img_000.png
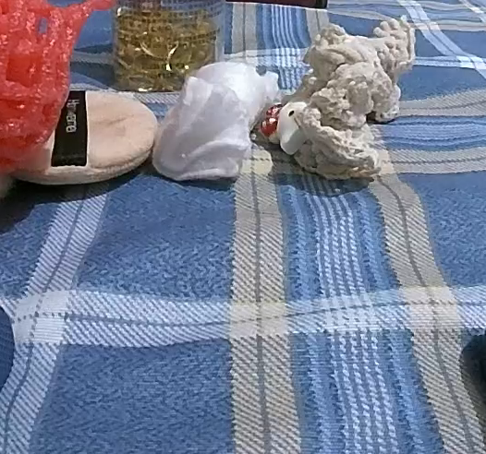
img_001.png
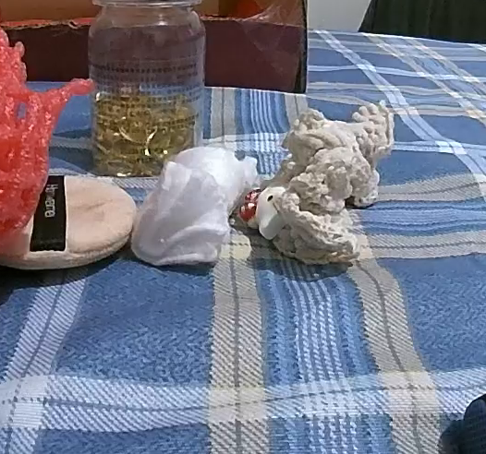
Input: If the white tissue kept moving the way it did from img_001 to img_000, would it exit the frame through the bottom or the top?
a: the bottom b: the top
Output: b
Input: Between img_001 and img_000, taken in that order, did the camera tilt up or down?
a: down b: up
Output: a
